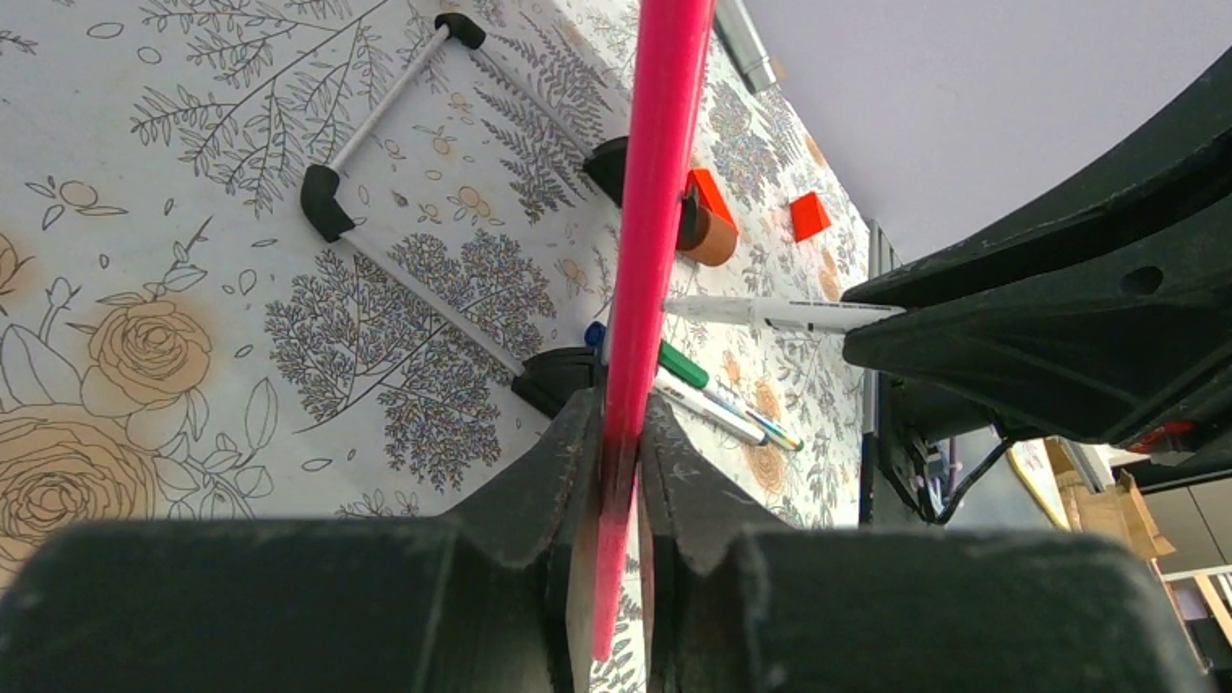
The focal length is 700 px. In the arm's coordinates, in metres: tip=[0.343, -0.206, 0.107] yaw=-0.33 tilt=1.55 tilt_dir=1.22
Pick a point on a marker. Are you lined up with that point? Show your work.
Marker: at (758, 312)
Where the gripper would land if lowered vertically: (375, 522)
Offset right in the image ≈ 0.057 m
Offset up in the image ≈ 0.056 m
Image right, in the arm's axes = (cos(yaw), sin(yaw)) = (cos(-0.33), sin(-0.33)) = (0.946, -0.324)
Image up, in the arm's axes = (-sin(yaw), cos(yaw)) = (0.324, 0.946)
Move = offset right · image right + offset up · image up = 0.057 · (0.946, -0.324) + 0.056 · (0.324, 0.946) = (0.072, 0.035) m
Goal = tip + move = (0.343, -0.206) + (0.072, 0.035) = (0.415, -0.171) m
Length of the move = √(0.072² + 0.035²) = 0.080 m
Lined up (within 0.02 m)? 0.080 ≥ 0.02, so no
